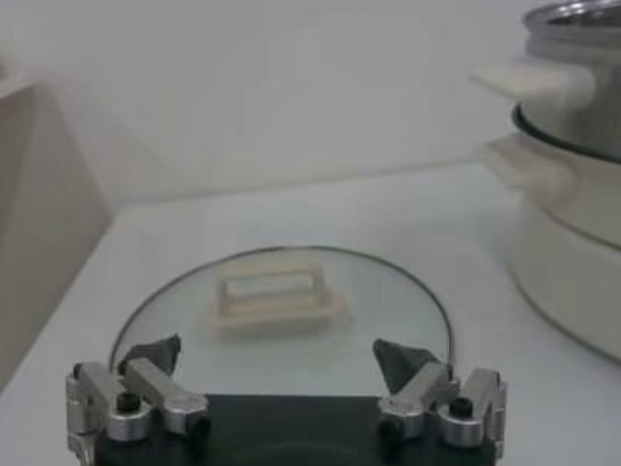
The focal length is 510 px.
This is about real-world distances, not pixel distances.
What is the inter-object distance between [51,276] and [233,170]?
1.149 ft

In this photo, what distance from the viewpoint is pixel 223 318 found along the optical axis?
1.311ft

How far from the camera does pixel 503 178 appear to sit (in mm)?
361

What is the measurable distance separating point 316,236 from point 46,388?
0.312 m

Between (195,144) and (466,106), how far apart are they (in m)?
0.368

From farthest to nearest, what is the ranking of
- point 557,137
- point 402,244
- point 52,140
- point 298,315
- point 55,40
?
1. point 52,140
2. point 55,40
3. point 402,244
4. point 298,315
5. point 557,137

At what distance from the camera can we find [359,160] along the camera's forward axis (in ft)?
2.325

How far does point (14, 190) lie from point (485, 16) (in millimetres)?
687

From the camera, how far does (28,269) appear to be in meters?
0.764

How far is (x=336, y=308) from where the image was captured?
0.406m

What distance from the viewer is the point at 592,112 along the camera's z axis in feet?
1.039

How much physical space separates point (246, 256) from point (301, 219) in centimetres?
9.8

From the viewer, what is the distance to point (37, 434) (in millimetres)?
362

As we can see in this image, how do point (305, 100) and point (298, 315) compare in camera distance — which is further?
point (305, 100)

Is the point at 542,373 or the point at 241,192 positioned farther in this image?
the point at 241,192

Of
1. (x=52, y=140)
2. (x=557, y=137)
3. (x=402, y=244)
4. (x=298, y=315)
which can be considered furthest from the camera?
(x=52, y=140)

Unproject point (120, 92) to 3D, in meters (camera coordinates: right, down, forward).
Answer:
(-0.256, -0.188, 0.652)

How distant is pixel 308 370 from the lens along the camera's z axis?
396 millimetres

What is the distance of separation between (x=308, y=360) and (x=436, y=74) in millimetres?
432

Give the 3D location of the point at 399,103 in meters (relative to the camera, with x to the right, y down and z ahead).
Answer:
(0.116, -0.171, 0.677)

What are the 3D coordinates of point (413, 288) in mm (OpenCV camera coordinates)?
(92, 51, 471)

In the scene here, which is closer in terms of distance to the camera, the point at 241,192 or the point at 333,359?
the point at 333,359

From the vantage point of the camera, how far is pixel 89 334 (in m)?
0.458
